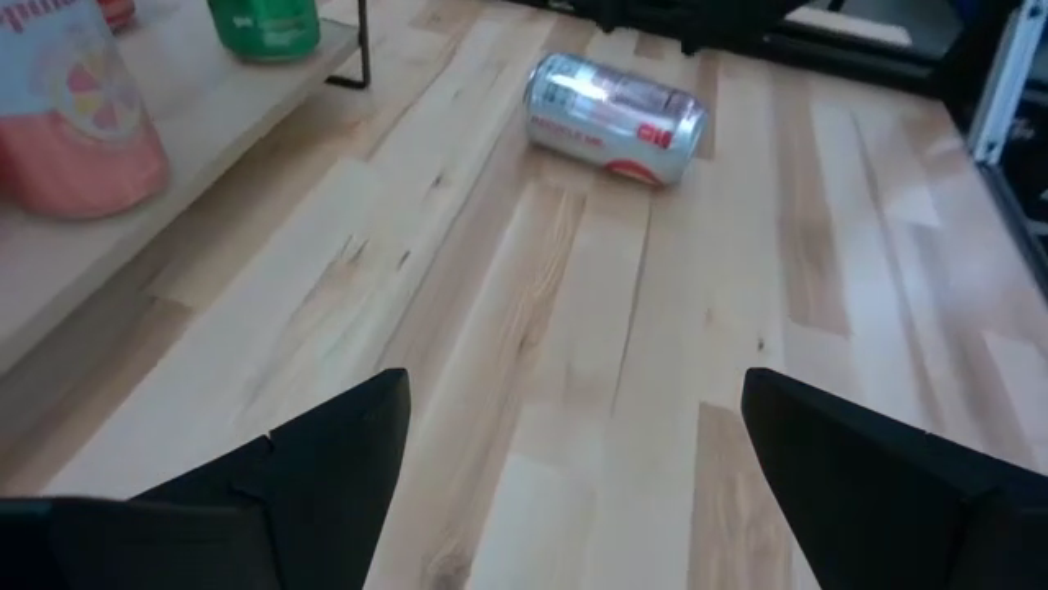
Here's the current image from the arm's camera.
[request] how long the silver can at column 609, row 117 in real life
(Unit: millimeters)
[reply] 122 millimeters.
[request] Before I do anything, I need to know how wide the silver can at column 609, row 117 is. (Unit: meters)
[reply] 0.064 meters.
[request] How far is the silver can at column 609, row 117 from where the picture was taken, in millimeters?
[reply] 356 millimeters.
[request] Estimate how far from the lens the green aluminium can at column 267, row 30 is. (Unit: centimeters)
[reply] 33.3 centimeters.
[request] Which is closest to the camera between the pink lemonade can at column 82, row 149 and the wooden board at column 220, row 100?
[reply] The pink lemonade can.
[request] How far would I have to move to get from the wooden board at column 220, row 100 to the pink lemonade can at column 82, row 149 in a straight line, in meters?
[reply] 0.118 meters.
